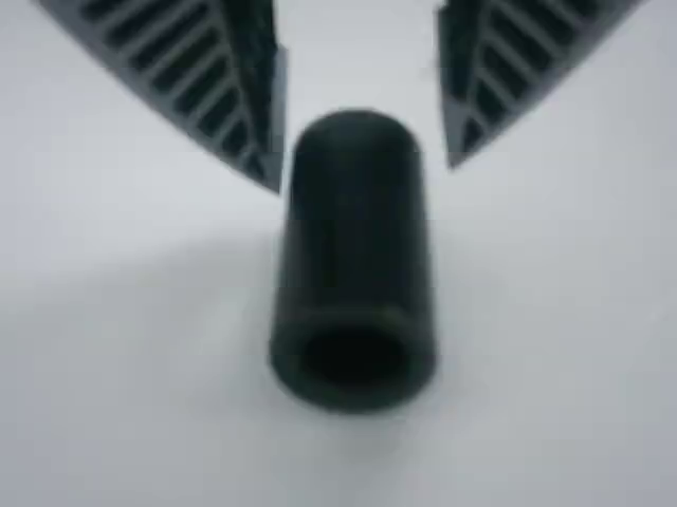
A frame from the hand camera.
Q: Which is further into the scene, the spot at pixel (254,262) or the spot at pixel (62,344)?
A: spot at pixel (62,344)
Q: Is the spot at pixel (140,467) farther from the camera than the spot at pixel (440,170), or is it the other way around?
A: spot at pixel (140,467)
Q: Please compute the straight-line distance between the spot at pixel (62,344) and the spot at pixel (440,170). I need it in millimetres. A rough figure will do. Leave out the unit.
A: 151
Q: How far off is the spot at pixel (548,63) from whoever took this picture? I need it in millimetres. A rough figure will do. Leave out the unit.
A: 61
